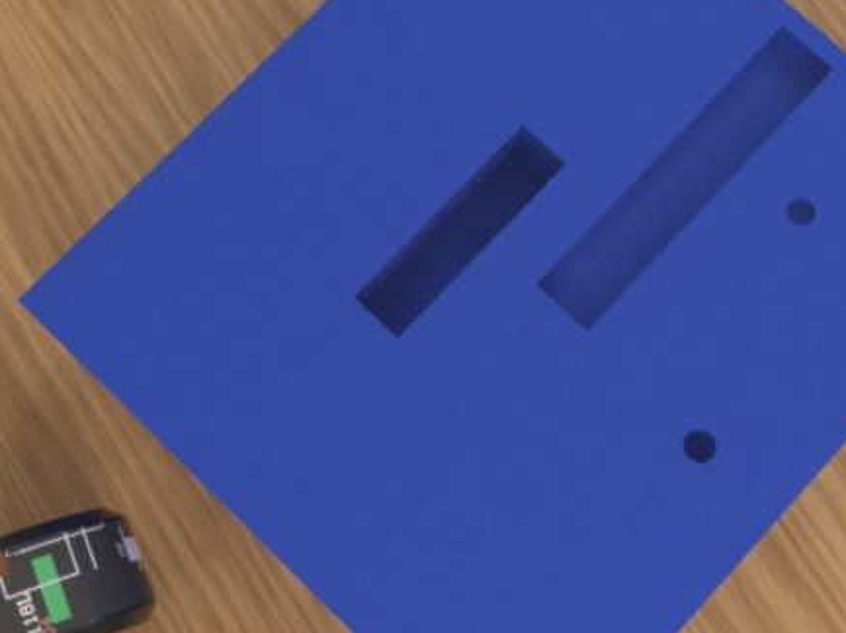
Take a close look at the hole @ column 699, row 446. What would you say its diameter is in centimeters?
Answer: 1
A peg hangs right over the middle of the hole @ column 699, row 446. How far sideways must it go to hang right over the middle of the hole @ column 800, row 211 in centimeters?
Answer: 7
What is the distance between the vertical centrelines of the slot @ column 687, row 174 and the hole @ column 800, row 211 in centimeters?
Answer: 3
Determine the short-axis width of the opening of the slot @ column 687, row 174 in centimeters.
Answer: 2
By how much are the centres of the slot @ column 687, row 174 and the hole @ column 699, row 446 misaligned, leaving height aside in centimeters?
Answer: 8
